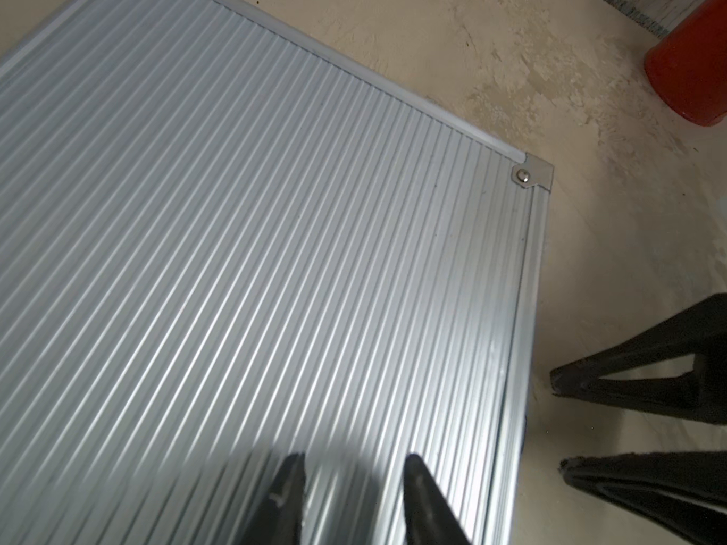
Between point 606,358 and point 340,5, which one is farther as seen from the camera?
point 340,5

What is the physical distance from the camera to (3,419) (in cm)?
9.4

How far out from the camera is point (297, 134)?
0.150 meters

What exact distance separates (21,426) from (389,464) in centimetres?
10.5

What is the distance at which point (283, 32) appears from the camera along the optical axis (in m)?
0.169

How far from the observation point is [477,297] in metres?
0.145

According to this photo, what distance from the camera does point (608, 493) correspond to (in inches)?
6.21

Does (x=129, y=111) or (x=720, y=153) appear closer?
(x=129, y=111)

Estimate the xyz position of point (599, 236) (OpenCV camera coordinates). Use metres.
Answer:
(0.156, -0.023, 0.241)

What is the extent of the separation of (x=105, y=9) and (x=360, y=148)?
0.391 feet

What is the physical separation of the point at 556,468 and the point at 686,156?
0.930ft

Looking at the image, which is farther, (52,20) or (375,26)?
(375,26)

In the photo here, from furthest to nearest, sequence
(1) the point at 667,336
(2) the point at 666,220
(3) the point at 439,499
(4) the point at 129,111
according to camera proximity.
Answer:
(2) the point at 666,220, (1) the point at 667,336, (4) the point at 129,111, (3) the point at 439,499

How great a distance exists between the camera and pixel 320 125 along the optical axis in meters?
0.155

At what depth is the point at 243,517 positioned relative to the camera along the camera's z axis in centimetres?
10.1

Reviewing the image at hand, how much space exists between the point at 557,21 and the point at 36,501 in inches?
16.97

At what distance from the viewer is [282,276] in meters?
0.126

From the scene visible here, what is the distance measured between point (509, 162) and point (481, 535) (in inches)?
5.81

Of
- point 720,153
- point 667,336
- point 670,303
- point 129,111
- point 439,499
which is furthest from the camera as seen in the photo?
point 720,153

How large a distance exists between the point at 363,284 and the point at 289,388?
0.043 m

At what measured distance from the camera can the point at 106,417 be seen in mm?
99

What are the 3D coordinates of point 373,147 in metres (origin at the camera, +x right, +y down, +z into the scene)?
(0.004, -0.053, 0.159)

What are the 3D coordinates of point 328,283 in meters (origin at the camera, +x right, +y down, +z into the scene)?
(-0.013, 0.004, 0.130)
